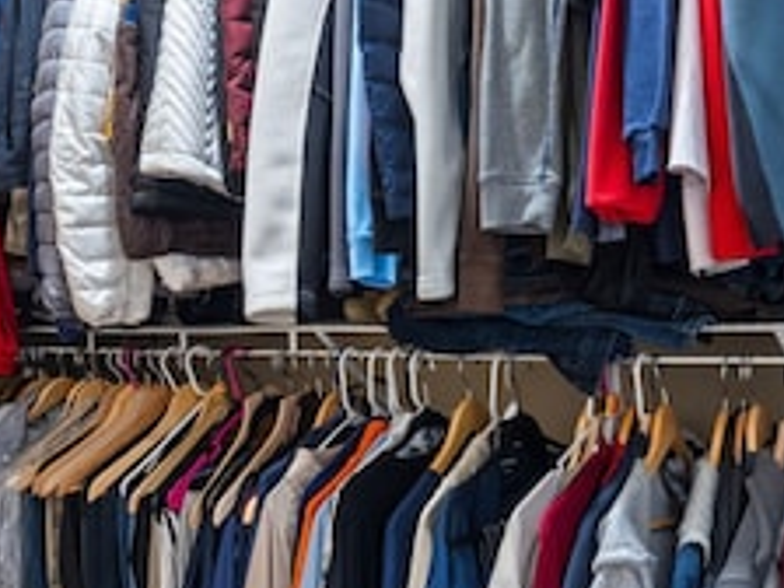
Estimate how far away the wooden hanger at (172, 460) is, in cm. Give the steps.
Opposite edges: (226, 390), (133, 510)
Actual size ≈ 29.4 cm
Size in the image = √((226 - 133)² + (510 - 390)²) = 152 px
Focal length ≈ 1060 px
Depth = focal length · actual size / size in the image = 1060 · 29.4 / 152 = 205.0 cm
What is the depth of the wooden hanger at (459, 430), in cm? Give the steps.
Opposite edges: (482, 401), (430, 468)
Actual size ≈ 13.3 cm
Size in the image = √((482 - 430)² + (468 - 401)²) = 85 px
Depth = focal length · actual size / size in the image = 1060 · 13.3 / 85 = 165.9 cm
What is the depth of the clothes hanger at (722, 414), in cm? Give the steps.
Opposite edges: (731, 364), (714, 465)
Actual size ≈ 14.0 cm
Size in the image = √((731 - 714)² + (465 - 364)²) = 102 px
Depth = focal length · actual size / size in the image = 1060 · 14.0 / 102 = 145.5 cm
